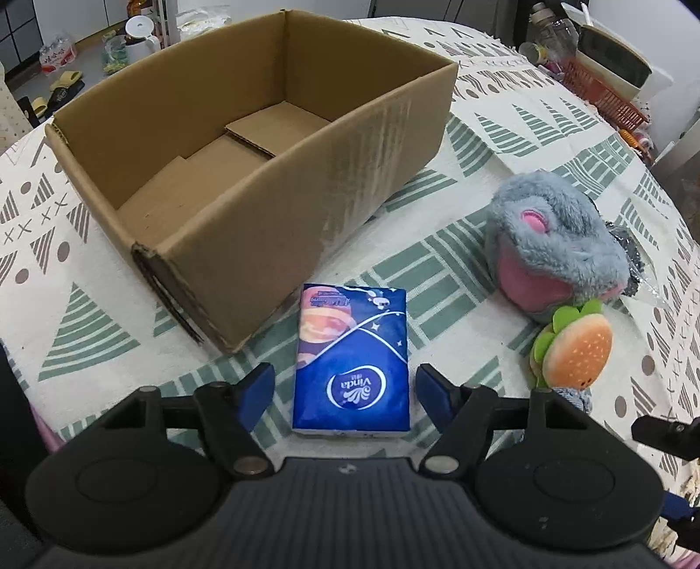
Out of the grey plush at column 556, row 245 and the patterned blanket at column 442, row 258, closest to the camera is the grey plush.
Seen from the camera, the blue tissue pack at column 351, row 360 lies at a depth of 5 in.
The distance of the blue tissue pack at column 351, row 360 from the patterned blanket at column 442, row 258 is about 4 in.
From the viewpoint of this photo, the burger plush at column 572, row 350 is 5 in away.
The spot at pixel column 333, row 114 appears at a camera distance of 9 in.
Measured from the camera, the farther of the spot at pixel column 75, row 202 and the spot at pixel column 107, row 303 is the spot at pixel column 75, row 202.
